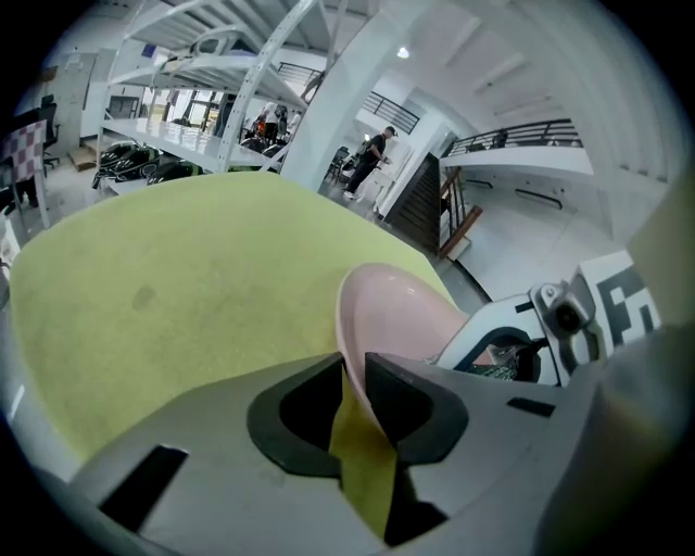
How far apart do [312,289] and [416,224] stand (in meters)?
3.498

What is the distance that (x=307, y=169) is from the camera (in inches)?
34.09

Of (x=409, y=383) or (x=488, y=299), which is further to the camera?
(x=488, y=299)

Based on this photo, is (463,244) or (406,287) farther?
(463,244)

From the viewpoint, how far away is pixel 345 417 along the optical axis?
0.100 metres

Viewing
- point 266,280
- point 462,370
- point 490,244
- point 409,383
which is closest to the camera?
point 409,383

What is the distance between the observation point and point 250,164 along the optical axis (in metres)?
0.663

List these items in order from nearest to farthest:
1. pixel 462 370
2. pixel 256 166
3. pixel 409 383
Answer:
pixel 409 383 < pixel 462 370 < pixel 256 166

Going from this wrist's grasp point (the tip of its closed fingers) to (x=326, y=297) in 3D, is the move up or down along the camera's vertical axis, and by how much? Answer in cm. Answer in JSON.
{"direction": "up", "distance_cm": 2.8}

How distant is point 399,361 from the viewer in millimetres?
90

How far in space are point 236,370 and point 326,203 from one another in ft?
1.525

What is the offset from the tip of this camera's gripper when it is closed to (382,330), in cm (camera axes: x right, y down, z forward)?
(2.4, 0.4, 5.5)

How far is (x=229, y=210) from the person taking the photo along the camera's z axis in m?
0.207

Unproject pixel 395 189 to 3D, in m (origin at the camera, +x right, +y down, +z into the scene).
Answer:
(0.800, -1.576, 2.735)

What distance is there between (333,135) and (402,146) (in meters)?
3.167

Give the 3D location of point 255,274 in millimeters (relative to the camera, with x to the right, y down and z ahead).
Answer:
(-101, -2, 158)

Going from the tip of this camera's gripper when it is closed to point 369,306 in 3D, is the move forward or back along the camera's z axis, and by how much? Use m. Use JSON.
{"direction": "forward", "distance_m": 0.066}

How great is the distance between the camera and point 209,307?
10.6cm

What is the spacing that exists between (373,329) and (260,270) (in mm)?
135

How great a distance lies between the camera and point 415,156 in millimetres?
2456

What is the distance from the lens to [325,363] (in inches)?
3.51

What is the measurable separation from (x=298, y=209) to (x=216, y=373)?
0.331 meters

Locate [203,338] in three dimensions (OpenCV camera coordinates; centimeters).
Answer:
(-10.6, 4.5, 8.9)

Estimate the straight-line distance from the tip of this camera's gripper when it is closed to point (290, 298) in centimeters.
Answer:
9.3

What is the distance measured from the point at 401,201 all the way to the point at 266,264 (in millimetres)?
3118

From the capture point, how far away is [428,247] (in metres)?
3.155
